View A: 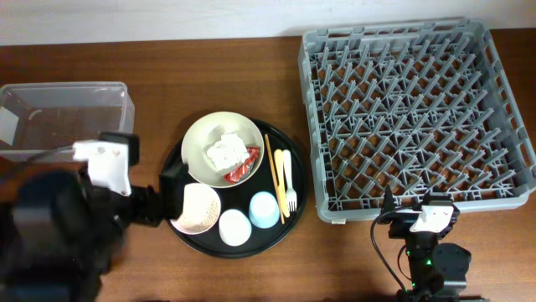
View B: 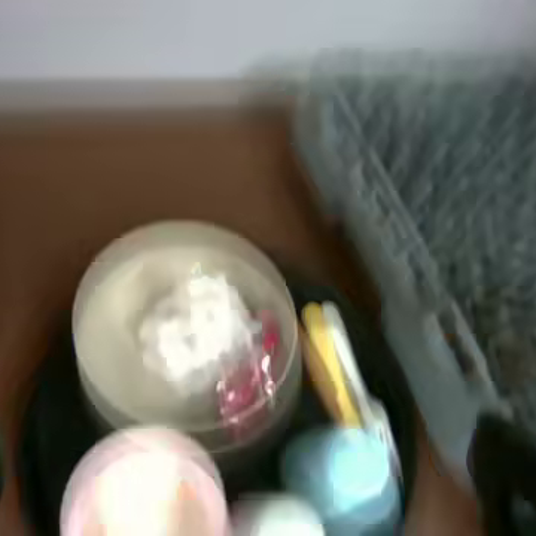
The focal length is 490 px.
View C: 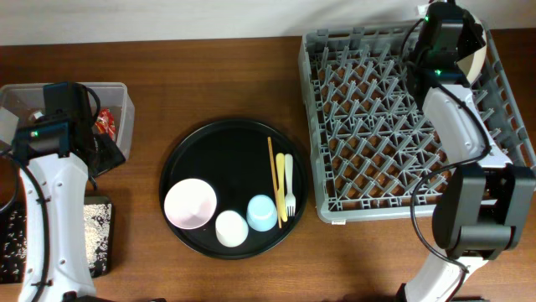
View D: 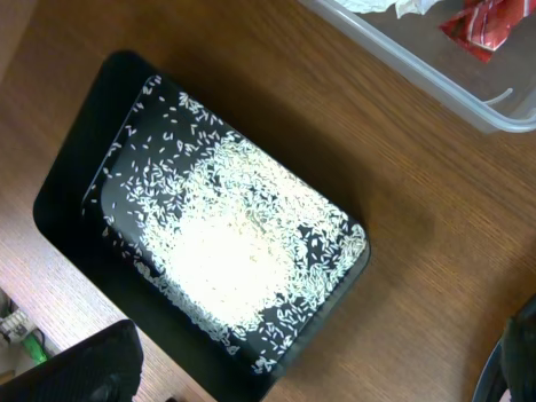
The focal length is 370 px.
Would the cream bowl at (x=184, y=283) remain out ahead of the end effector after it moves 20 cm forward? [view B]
yep
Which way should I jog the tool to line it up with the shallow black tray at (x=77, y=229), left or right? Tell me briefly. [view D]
Left, as far as I can tell.
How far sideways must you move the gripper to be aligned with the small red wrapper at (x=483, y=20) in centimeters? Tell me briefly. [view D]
About 10.2 cm to the right, I think.
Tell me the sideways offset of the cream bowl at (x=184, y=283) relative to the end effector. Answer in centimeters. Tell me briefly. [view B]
Best guess: 5.8 cm to the left.
